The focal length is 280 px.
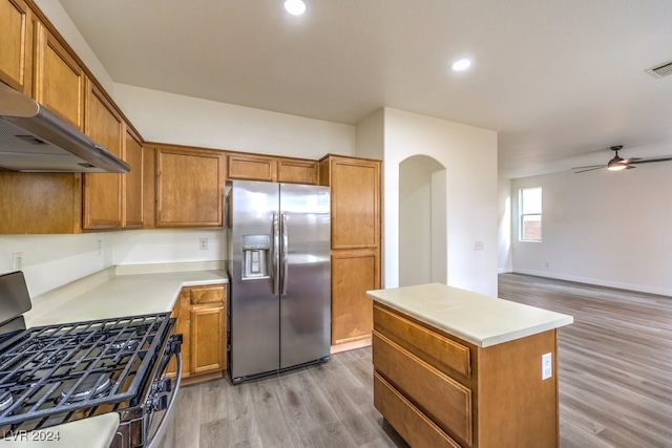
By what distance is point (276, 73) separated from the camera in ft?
8.58

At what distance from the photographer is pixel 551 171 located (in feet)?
23.0

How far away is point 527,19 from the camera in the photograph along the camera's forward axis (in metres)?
1.90

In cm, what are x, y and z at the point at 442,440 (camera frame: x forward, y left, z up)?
(141, -54, -109)

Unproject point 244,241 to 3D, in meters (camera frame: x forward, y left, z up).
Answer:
(2.54, 0.83, -0.16)

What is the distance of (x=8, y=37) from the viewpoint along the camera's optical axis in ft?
3.37

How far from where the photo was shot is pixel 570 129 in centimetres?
412

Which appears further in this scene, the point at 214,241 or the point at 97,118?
the point at 214,241

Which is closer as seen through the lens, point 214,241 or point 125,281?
point 125,281

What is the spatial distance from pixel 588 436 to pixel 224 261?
3.37 metres

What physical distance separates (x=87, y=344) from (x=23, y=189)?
956mm

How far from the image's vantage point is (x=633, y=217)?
5766 mm

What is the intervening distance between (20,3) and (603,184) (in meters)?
8.75

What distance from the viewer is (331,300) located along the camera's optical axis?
9.88 ft

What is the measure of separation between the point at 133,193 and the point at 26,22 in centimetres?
144

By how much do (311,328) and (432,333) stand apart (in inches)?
62.5

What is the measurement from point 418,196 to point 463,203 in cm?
71

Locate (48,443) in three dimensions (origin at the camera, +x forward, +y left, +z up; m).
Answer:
(0.61, 0.63, -0.48)

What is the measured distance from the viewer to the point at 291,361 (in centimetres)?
270

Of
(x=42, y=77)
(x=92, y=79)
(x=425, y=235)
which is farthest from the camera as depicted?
(x=425, y=235)

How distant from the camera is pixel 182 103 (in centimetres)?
305

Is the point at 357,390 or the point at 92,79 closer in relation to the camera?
the point at 92,79

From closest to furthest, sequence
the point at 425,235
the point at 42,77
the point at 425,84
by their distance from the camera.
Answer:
the point at 42,77 < the point at 425,84 < the point at 425,235
